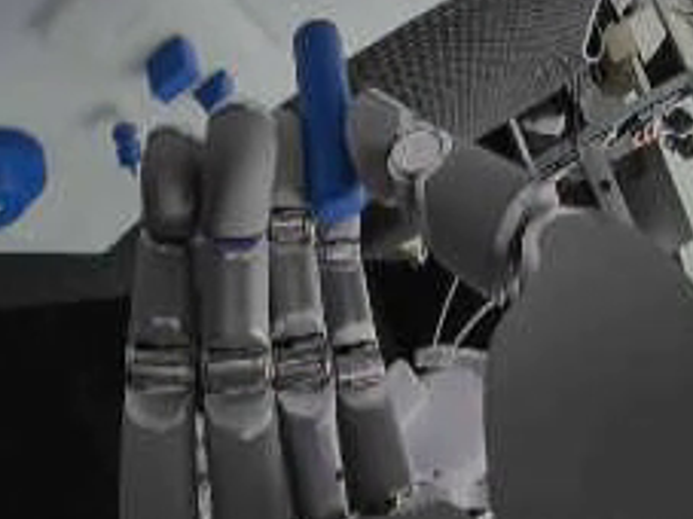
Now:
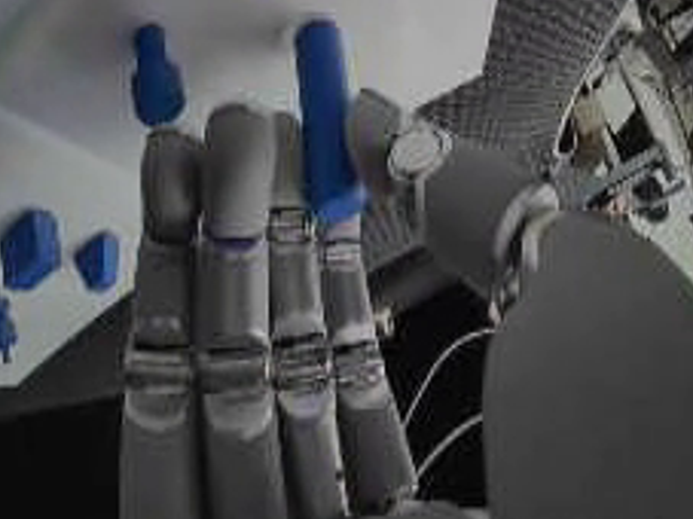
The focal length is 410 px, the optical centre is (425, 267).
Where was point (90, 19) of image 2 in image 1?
out of view
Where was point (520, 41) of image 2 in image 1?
out of view
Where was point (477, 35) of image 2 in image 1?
out of view
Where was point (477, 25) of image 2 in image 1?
out of view
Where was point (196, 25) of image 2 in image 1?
out of view
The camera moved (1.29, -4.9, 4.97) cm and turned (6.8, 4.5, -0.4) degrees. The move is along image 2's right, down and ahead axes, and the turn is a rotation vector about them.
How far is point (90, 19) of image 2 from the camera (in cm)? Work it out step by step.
In image 1: out of view, so can't triangulate
Depth: about 7.2 cm
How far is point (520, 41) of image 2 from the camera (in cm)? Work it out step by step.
In image 1: out of view, so can't triangulate
Depth: about 22.2 cm
